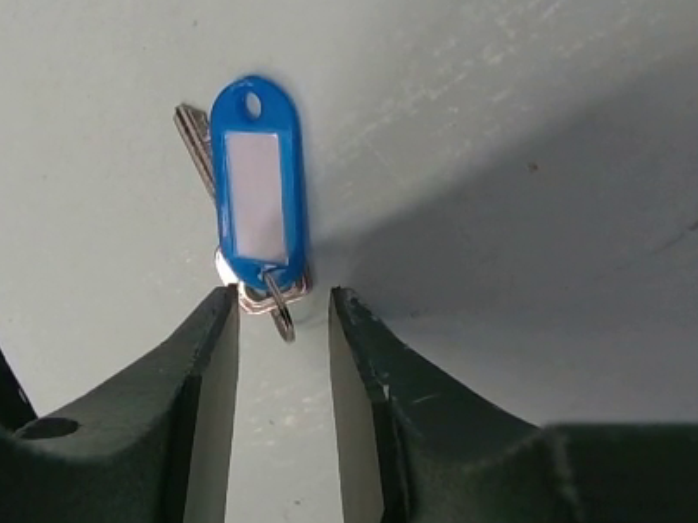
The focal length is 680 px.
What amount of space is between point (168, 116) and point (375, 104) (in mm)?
56

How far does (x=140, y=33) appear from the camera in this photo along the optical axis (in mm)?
156

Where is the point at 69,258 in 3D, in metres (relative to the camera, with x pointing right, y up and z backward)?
(-0.085, 0.001, -0.200)

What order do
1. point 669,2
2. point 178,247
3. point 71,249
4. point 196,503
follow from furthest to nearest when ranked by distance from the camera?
point 71,249
point 178,247
point 669,2
point 196,503

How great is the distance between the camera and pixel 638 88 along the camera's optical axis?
0.112 metres

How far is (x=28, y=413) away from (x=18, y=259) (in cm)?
7.2

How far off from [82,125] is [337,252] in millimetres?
83

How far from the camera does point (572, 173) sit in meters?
0.122

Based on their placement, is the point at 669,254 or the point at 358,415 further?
the point at 669,254

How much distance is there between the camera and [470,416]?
0.080 meters

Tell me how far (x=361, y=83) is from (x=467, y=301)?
0.161 ft

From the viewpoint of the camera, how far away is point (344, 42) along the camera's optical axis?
133mm

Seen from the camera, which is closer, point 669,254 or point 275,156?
point 669,254

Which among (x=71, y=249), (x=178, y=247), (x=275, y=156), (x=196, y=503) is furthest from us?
(x=71, y=249)

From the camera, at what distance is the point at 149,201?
0.175 m

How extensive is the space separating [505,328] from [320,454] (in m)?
0.065

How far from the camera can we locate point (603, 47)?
0.369 ft

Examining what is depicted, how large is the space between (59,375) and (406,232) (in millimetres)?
146

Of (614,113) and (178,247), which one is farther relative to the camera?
(178,247)

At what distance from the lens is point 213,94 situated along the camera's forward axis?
15.3 cm

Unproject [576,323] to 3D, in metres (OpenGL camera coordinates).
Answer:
(0.042, -0.012, -0.132)

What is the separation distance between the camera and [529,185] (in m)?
0.127

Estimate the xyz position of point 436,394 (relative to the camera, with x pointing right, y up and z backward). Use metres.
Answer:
(0.011, -0.017, -0.088)
